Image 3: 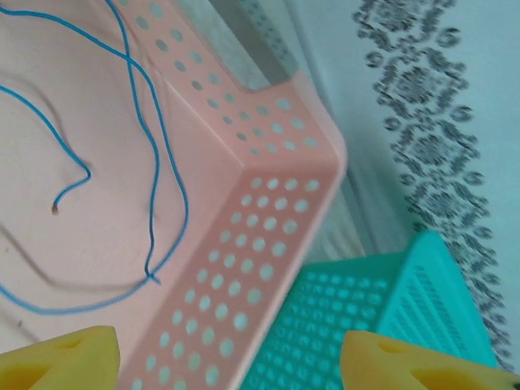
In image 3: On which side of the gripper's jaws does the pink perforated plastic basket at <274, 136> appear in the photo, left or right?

Right

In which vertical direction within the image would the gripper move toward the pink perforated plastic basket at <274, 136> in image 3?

Up

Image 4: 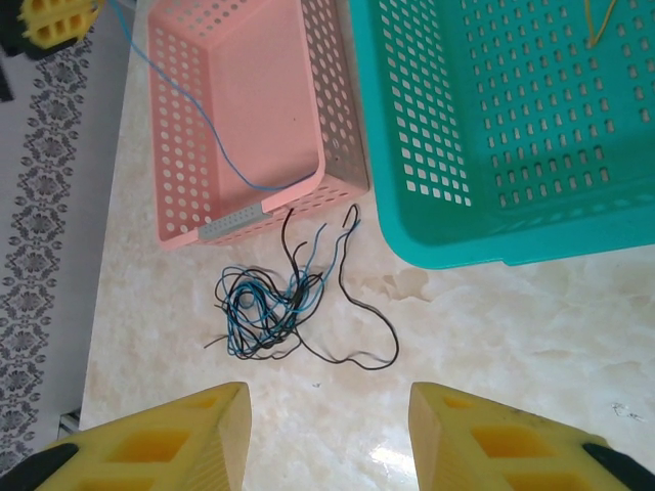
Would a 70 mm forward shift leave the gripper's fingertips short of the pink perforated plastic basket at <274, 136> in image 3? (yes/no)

Yes

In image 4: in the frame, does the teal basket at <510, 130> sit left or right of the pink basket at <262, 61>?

Right

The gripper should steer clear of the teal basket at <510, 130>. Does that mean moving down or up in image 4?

Down

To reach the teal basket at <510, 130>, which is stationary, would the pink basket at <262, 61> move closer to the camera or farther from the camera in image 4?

Closer

